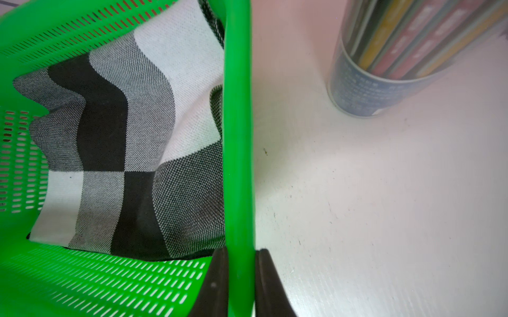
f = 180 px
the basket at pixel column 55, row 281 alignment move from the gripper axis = 0.188 metres to the left and 0.091 metres down
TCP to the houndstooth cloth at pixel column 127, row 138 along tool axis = 0.137 metres
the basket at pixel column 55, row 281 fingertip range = 0.213 metres
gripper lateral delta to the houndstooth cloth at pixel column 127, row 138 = 0.144 metres to the left
